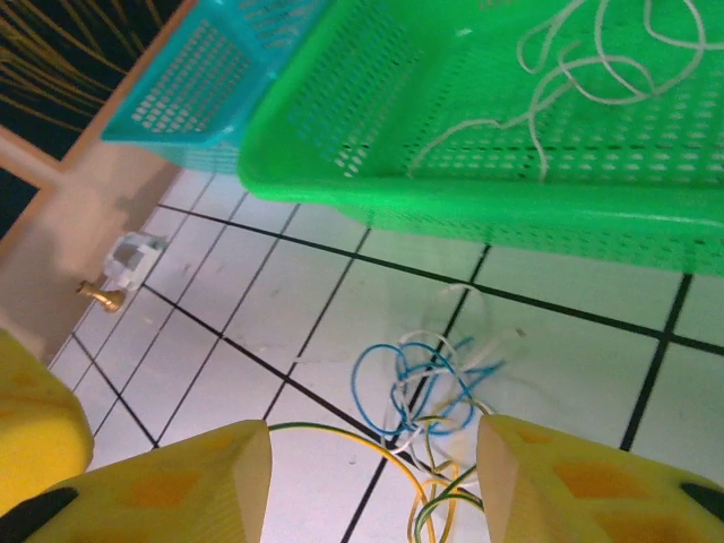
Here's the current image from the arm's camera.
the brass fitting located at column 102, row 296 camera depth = 51.2 cm
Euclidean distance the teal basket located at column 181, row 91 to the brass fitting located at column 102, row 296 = 28.5 cm
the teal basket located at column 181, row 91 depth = 58.5 cm
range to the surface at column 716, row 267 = 17.5 cm
